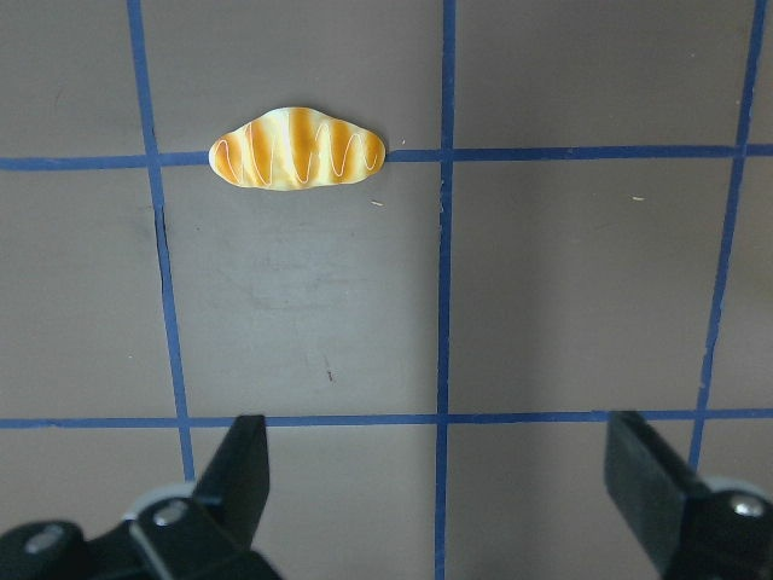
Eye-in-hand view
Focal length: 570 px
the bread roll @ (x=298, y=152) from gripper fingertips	0.31m.
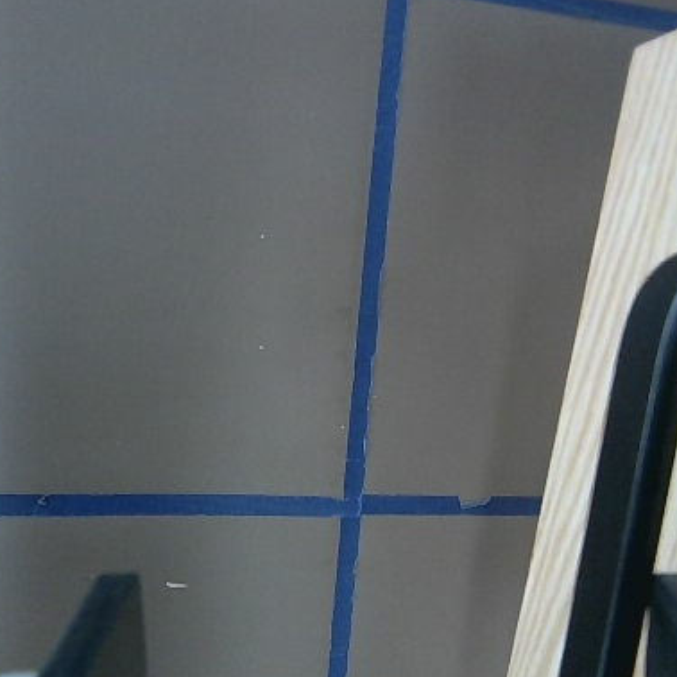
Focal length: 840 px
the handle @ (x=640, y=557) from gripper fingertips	0.05m.
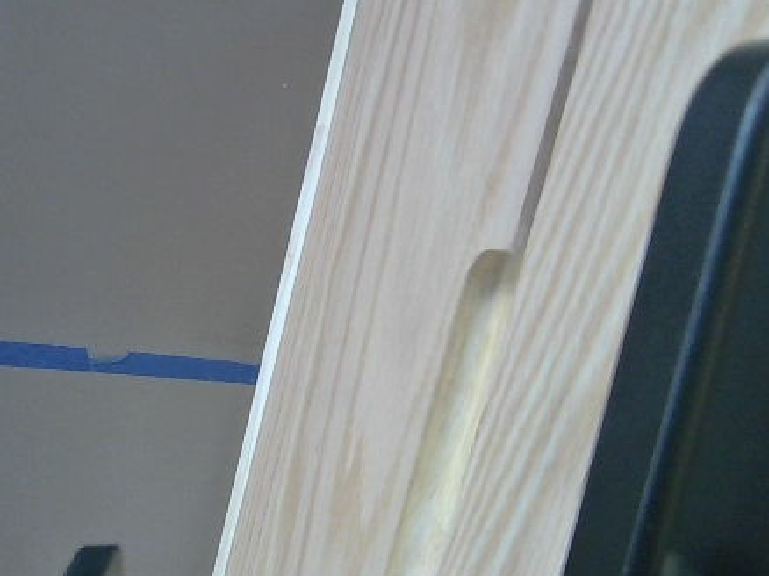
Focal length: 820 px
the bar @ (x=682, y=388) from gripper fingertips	0.07m.
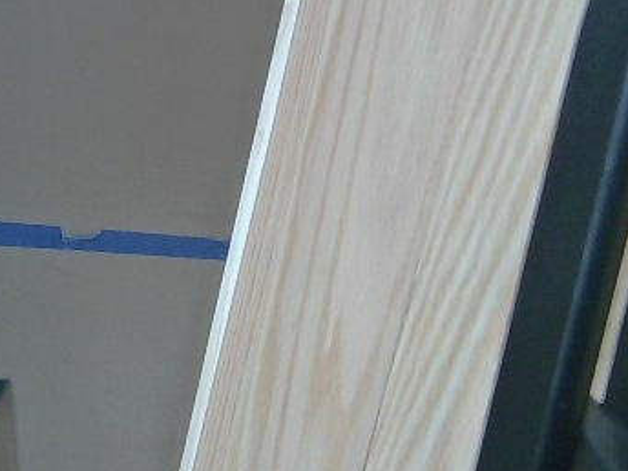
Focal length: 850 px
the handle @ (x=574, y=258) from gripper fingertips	0.06m.
